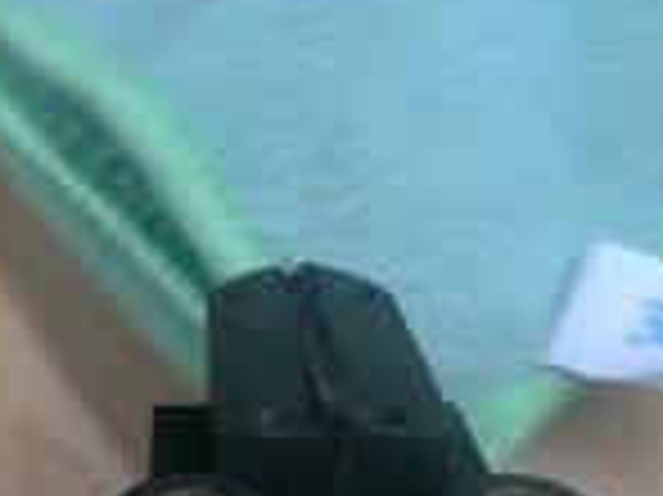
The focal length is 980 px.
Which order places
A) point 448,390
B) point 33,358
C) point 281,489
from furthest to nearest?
point 33,358 > point 448,390 > point 281,489

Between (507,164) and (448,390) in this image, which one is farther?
(507,164)

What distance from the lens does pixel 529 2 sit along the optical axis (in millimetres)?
163

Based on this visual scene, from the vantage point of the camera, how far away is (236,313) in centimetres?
9.4

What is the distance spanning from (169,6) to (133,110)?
2.3 cm

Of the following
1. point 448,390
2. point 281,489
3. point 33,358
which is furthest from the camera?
point 33,358

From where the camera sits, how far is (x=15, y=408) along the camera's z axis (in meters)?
0.138

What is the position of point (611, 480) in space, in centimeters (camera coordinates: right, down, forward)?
(4.1, 3.4, 14.9)

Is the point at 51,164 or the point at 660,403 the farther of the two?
the point at 660,403

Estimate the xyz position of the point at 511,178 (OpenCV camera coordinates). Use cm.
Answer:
(2.5, -1.0, 14.4)

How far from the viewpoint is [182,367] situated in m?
0.143

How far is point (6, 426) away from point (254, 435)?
7.4 centimetres

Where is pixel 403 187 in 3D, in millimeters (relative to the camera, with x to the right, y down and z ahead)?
(9, -8, 138)

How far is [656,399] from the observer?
157 millimetres

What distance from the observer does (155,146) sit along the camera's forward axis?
12.7cm

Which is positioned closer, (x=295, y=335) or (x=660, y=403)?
(x=295, y=335)

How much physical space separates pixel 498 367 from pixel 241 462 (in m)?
0.056

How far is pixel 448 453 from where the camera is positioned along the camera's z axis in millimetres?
78

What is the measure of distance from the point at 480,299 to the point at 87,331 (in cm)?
5.8

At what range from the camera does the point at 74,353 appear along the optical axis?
0.144 metres

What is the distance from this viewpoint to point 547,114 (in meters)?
0.152
